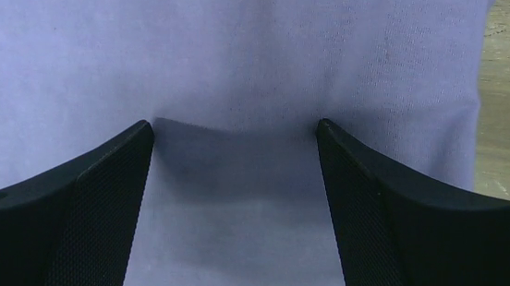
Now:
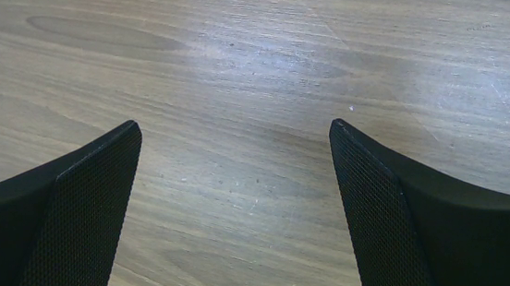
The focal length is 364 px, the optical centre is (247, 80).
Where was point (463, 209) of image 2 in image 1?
on the gripper
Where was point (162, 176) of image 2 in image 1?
hidden
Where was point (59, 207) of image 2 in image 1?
on the gripper
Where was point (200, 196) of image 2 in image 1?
hidden
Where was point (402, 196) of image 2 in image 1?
on the gripper
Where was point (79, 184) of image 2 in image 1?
on the gripper
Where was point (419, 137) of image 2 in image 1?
hidden
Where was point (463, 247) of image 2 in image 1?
on the gripper
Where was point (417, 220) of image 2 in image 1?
on the gripper
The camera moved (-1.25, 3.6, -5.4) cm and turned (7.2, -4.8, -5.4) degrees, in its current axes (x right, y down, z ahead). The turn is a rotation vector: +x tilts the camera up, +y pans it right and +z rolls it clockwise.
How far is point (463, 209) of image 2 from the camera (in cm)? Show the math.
Same point in image 1: it moves with the camera, so can't triangulate
Estimated depth ≈ 5.9 cm
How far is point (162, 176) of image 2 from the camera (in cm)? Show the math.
Same point in image 1: hidden, so can't triangulate
Estimated depth ≈ 25.1 cm
